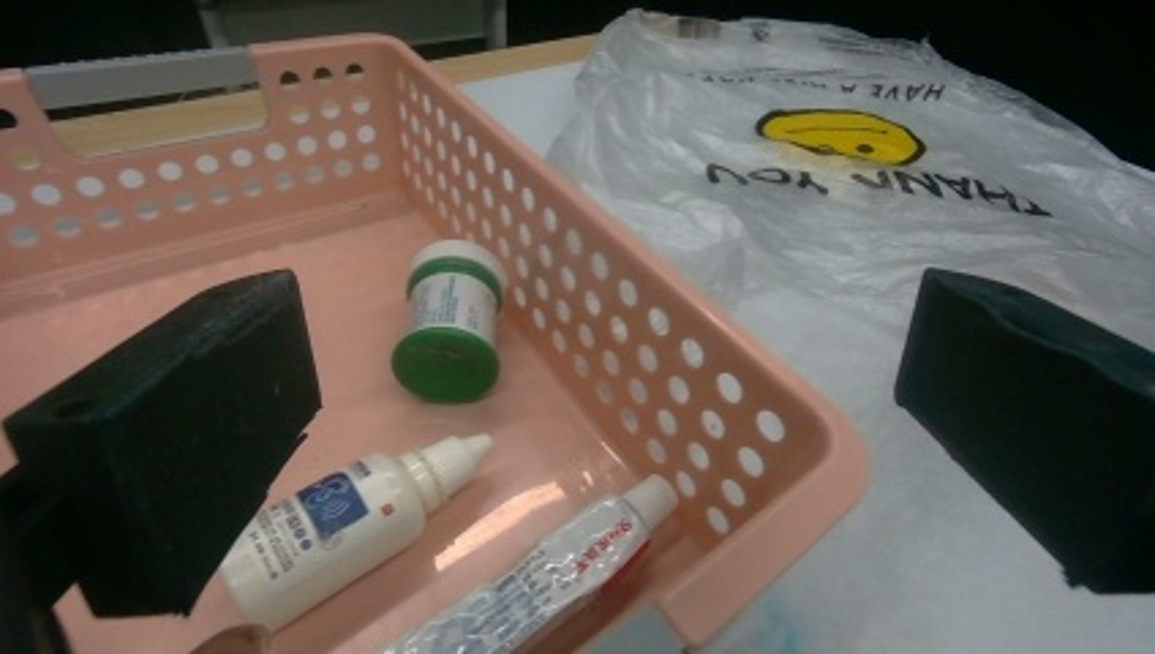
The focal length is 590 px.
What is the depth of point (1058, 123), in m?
0.445
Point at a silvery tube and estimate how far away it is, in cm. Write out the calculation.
Position in the image: (546, 573)
Edges: (520, 562), (561, 620)
Apparent size = sqrt((561 - 520)^2 + (620 - 562)^2) = 71 px
True size: about 2.0 cm
Distance = focal length * true size / apparent size = 590 * 2.0 / 71 = 16.6 cm
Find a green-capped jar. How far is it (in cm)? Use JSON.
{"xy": [450, 325], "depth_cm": 21.1}
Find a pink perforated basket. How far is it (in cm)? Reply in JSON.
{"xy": [641, 328], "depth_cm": 18.6}
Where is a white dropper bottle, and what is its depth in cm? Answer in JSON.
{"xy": [339, 527], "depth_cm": 16.2}
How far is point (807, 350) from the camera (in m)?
0.270
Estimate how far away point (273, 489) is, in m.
0.200
